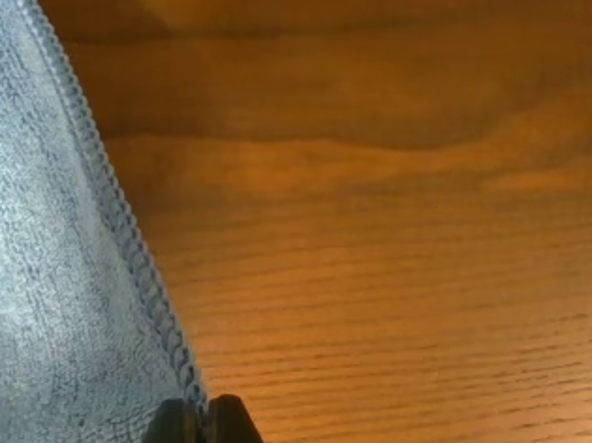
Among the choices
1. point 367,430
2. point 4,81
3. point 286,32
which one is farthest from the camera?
point 367,430

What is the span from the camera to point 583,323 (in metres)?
0.220

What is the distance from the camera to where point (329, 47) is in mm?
183

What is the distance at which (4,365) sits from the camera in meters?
0.148

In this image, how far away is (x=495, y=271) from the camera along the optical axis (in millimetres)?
208

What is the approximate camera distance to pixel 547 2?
0.668 feet

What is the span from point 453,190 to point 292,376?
76 millimetres

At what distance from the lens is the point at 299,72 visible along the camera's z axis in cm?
18.1

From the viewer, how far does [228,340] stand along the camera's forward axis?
182mm

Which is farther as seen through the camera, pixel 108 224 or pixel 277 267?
pixel 277 267

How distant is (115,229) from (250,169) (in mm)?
48

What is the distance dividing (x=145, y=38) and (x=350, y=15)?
6.1 cm

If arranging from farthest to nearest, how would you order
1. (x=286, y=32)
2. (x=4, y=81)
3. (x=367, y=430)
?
(x=367, y=430) → (x=286, y=32) → (x=4, y=81)

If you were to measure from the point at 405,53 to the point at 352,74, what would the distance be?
0.70 inches

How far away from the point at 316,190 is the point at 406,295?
1.76 inches

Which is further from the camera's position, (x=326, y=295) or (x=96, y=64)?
(x=326, y=295)

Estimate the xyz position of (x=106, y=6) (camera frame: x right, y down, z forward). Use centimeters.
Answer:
(-5.2, -5.9, 16.2)

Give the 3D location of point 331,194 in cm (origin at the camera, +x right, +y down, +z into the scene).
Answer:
(1.0, -0.8, 18.8)

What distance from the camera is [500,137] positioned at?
0.203 m

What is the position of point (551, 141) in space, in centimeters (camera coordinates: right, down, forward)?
(8.0, -2.5, 20.9)

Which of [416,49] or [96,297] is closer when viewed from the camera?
[96,297]

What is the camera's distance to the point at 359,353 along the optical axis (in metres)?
0.196
